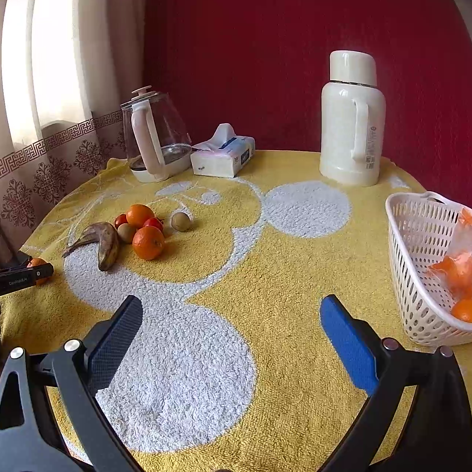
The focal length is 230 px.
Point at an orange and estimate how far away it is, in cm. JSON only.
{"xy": [149, 238], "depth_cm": 24.3}
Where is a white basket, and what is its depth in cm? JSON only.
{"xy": [422, 223], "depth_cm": 18.3}
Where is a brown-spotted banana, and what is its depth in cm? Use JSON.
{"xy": [102, 233], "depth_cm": 27.5}
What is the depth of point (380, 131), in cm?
29.5
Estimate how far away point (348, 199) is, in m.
0.305
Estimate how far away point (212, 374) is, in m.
0.145
